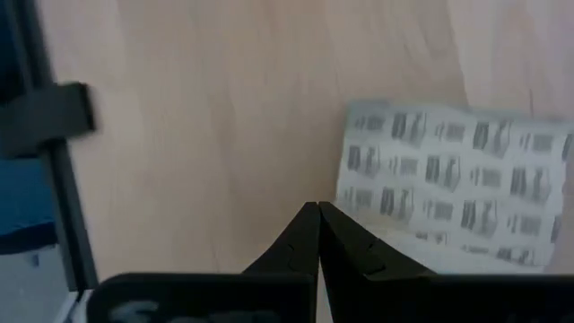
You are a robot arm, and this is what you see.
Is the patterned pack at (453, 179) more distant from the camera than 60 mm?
Yep
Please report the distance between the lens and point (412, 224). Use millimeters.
114 mm
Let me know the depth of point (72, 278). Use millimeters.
153 mm
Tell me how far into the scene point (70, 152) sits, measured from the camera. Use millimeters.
150 mm
